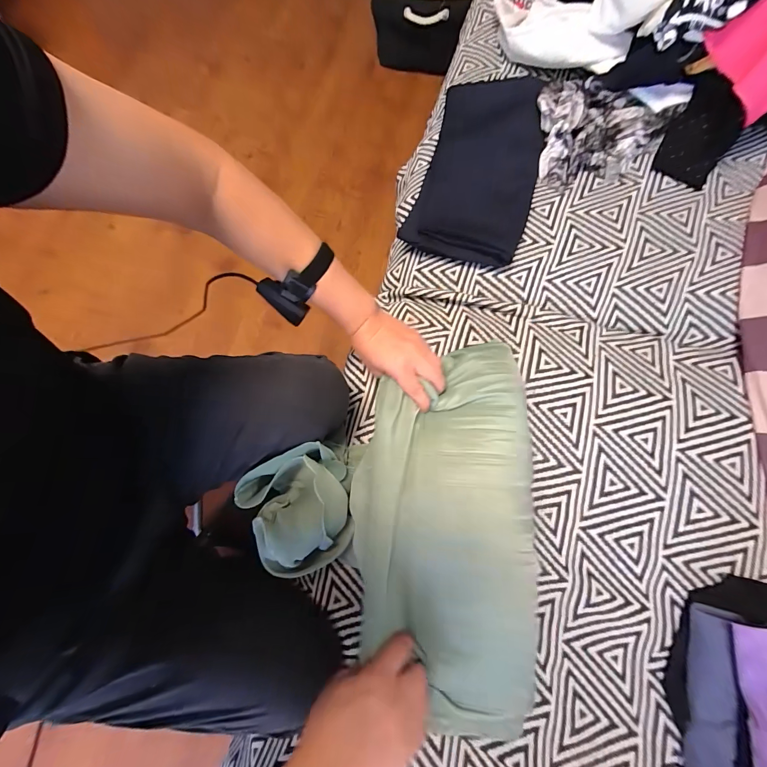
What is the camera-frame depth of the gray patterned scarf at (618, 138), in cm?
62.3
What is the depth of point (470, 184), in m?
0.587
